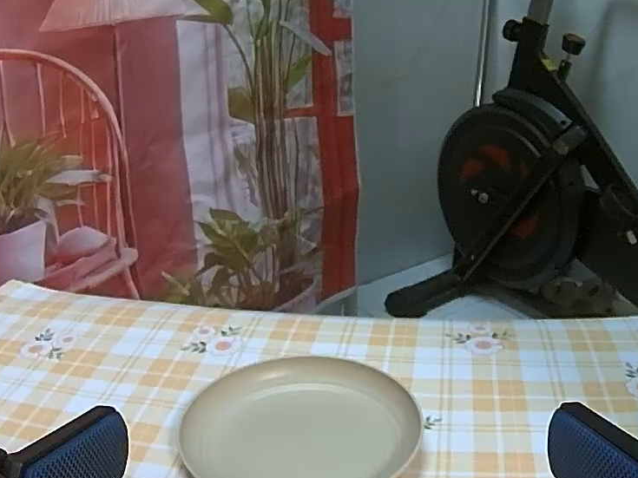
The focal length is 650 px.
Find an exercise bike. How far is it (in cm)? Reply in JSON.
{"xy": [538, 197], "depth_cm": 147.3}
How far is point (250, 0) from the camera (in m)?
1.012
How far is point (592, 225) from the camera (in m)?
1.404
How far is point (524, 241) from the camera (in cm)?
155.2
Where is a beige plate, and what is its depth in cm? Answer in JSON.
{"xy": [297, 432], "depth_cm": 53.0}
